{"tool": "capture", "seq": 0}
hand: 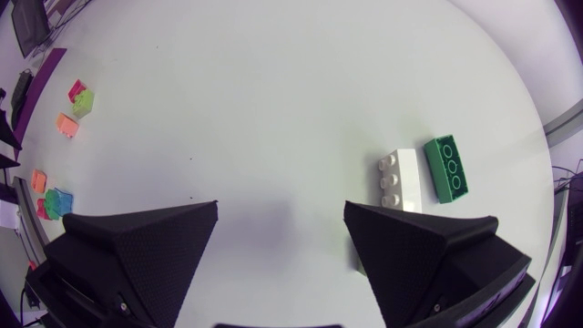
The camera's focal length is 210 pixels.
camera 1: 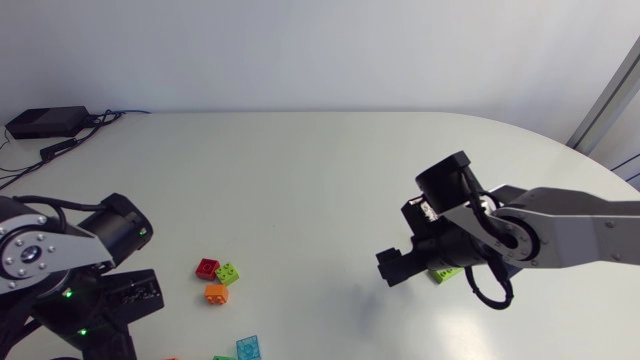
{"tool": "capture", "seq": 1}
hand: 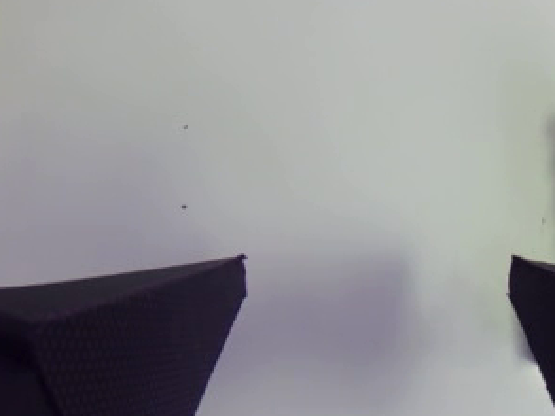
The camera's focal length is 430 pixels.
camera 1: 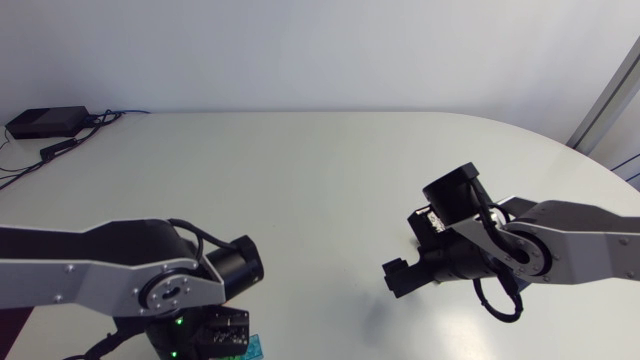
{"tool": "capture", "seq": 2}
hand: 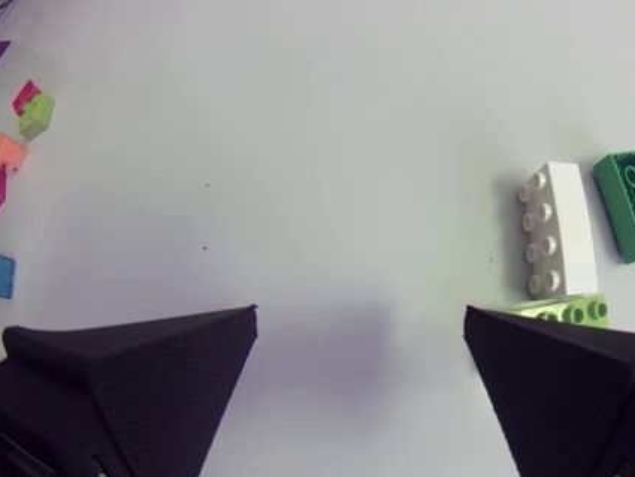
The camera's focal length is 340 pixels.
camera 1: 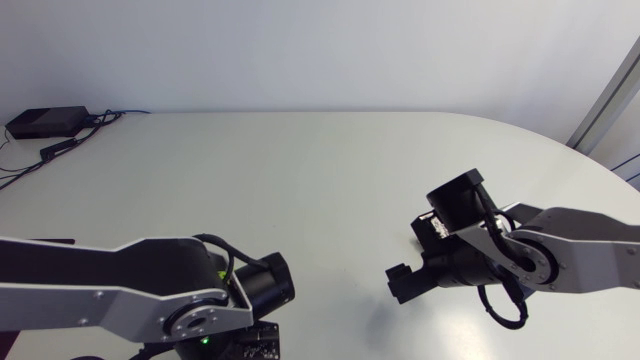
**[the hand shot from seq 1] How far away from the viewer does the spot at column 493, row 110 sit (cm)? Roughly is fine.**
16 cm

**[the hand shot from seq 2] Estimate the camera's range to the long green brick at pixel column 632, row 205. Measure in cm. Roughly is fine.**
13 cm

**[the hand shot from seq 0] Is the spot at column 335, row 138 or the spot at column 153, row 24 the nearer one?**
the spot at column 335, row 138

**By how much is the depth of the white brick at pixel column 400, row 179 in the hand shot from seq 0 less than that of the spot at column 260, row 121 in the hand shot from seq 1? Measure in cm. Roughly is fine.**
4 cm

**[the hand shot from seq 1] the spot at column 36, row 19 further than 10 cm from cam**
yep

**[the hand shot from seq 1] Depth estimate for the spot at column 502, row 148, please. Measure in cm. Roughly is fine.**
15 cm

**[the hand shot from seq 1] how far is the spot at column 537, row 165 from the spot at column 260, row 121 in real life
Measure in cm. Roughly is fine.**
12 cm

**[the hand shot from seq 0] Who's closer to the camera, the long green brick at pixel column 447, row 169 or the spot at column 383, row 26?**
the long green brick at pixel column 447, row 169

